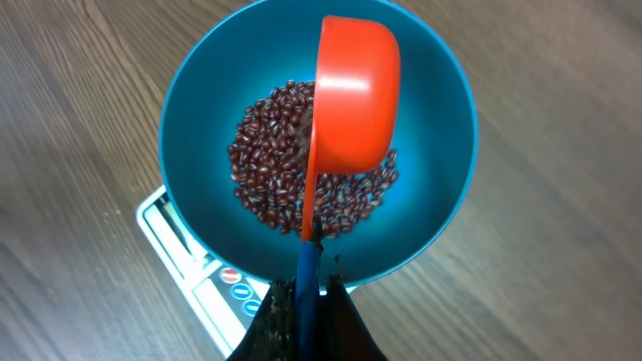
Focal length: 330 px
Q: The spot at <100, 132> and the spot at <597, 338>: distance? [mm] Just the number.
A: 430
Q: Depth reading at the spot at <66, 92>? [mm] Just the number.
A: 302
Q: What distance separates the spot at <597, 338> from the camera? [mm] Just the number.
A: 232
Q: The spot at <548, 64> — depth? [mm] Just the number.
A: 280
